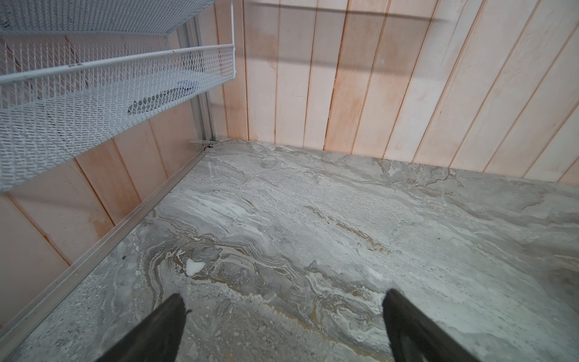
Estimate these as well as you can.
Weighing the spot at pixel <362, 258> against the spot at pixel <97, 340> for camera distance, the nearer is the spot at pixel <97, 340>.
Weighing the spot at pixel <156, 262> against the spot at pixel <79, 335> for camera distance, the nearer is the spot at pixel <79, 335>.
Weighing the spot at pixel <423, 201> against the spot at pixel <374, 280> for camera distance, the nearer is the spot at pixel <374, 280>.
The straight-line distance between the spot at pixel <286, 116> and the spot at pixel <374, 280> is 36 cm.
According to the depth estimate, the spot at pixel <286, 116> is 46 cm from the camera.
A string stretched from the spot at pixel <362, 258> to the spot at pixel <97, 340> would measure 26 cm.
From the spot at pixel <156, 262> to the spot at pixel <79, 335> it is 7 cm.
